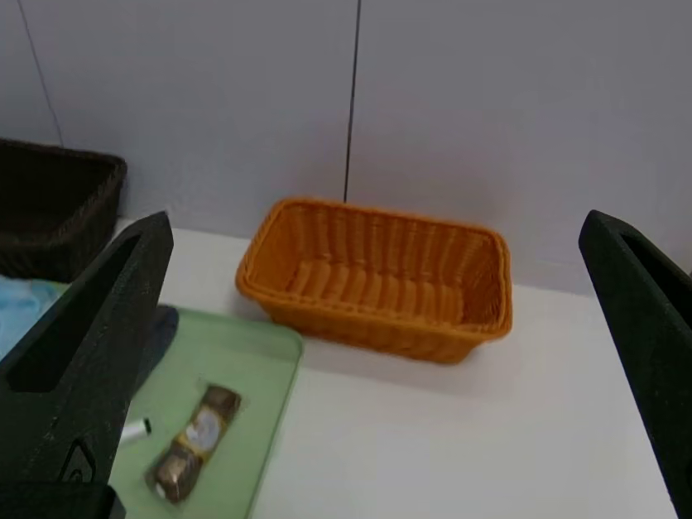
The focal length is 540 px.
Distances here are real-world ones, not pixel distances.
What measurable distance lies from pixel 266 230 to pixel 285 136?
0.387 ft

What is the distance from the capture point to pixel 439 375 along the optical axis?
23.53 inches

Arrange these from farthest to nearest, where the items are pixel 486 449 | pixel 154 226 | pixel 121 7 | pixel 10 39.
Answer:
pixel 10 39 → pixel 121 7 → pixel 486 449 → pixel 154 226

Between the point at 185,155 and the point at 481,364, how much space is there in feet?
1.484

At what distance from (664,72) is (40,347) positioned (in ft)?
2.011

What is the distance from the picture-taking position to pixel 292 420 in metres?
0.542

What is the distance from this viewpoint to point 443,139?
2.028 ft

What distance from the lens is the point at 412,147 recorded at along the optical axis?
63.1 cm

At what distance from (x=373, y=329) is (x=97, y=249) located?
0.394 m

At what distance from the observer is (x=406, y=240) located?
0.688 meters

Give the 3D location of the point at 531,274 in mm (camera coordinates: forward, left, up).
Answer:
(714, -243, -19)

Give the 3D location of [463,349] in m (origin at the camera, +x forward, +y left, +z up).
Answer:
(0.568, -0.123, -0.094)

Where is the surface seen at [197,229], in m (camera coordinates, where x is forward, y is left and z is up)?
(0.775, 0.217, 0.044)

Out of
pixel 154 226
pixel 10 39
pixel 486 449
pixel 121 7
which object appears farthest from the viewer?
pixel 10 39

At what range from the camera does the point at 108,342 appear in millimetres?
84

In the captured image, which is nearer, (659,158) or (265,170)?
(659,158)

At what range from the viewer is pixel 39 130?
71.6cm

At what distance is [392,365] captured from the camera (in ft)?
1.980

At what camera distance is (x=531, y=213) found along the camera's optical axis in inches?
26.01

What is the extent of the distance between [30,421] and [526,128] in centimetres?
60.1

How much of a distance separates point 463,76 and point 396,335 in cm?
28.2

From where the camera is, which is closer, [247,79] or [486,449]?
[486,449]

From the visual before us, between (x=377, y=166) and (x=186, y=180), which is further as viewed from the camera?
(x=186, y=180)
